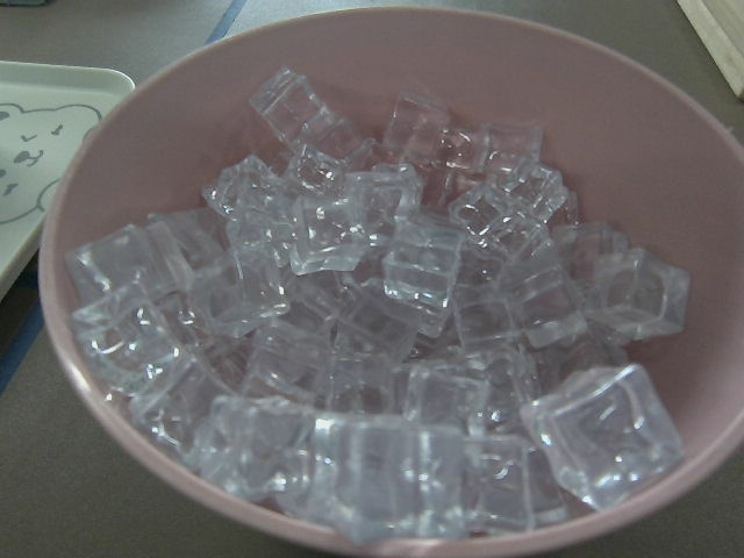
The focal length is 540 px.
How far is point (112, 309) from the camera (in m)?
0.13
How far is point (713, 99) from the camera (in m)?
0.34
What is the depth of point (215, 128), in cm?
20.9
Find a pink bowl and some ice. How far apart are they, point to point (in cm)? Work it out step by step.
Pink bowl: at (655, 169), depth ≈ 19.1 cm
Ice: at (636, 297), depth ≈ 17.6 cm
Difference in the image plane ≈ 4.7 cm
Depth difference = 19.1 − 17.6 = 1.5 cm
Straight-line distance = √(difference in the image plane² + depth difference²) = √(4.7² + 1.5²) = 4.9 cm
